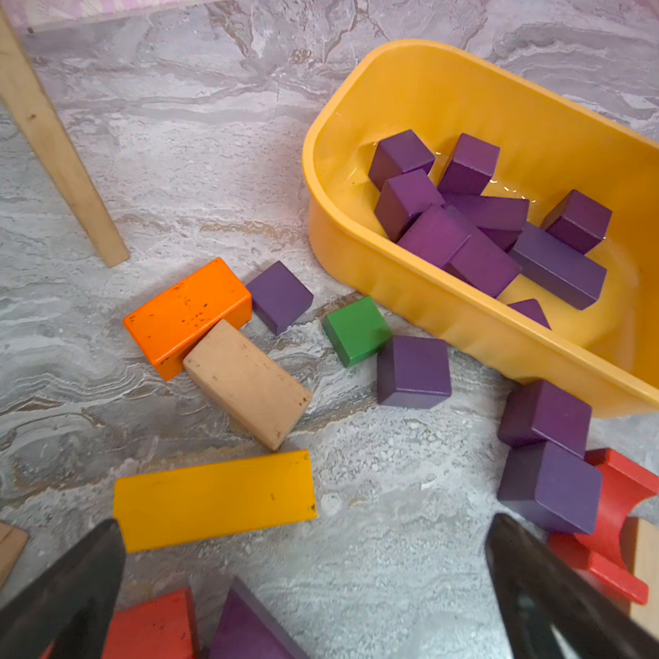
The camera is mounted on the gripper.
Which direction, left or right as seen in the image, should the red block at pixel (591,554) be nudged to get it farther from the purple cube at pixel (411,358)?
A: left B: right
B
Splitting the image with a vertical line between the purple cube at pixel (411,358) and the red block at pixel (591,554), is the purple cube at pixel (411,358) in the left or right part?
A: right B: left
B
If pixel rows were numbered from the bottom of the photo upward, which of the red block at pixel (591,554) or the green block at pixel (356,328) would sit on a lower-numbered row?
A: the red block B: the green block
A
